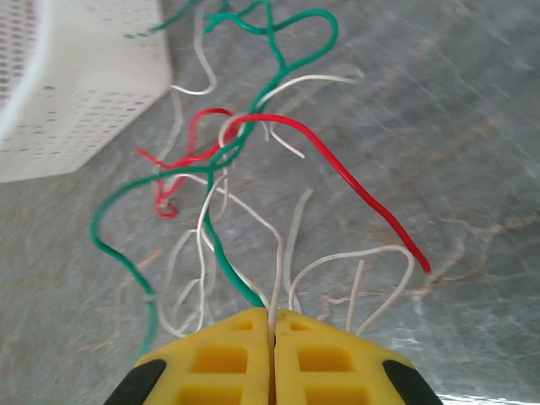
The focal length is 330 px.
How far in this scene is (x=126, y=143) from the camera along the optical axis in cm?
31.3

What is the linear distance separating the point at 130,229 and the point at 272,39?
20.5 centimetres

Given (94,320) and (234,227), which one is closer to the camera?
(234,227)

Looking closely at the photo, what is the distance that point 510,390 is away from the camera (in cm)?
12.7

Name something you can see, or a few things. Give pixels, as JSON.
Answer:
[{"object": "white cable", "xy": [279, 256]}]

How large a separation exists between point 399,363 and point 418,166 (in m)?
0.109

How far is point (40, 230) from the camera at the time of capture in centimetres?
43.7

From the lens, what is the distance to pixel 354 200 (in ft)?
0.557

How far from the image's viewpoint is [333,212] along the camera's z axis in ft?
0.580

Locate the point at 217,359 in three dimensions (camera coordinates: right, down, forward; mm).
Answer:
(-12, 35, 72)

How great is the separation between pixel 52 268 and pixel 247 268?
32.6cm

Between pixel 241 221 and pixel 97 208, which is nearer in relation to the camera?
pixel 241 221

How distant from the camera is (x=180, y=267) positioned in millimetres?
253

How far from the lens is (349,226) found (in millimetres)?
171

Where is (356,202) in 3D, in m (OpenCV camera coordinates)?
(0.043, 0.001, 0.169)

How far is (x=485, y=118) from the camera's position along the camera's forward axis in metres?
0.136

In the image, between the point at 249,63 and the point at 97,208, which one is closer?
the point at 249,63

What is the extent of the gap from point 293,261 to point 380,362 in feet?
0.422
